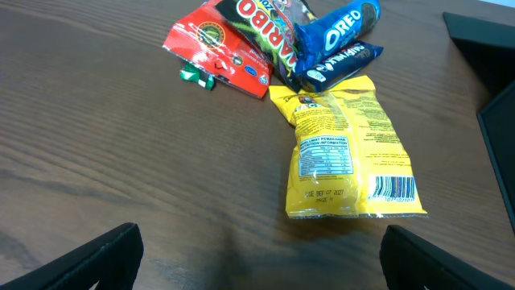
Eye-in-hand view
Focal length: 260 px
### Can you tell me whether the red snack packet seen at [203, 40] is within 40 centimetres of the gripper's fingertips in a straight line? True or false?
true

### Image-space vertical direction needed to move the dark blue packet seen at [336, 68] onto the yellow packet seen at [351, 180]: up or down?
down

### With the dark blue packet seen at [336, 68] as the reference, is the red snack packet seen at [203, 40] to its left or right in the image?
left

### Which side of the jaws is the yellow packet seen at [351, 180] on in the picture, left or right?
right

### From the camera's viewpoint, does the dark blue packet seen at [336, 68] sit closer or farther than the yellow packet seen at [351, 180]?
farther

